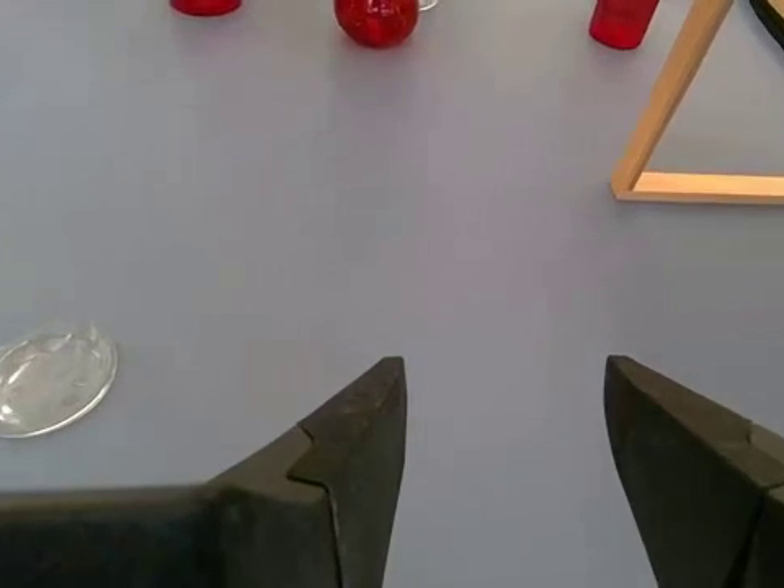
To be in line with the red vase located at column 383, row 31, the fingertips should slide 6.7 centimetres to the left.
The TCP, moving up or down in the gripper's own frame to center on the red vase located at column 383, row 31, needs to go 10.1 centimetres up.
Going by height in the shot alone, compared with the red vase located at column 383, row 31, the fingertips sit lower.
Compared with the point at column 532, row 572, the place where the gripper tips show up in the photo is higher.
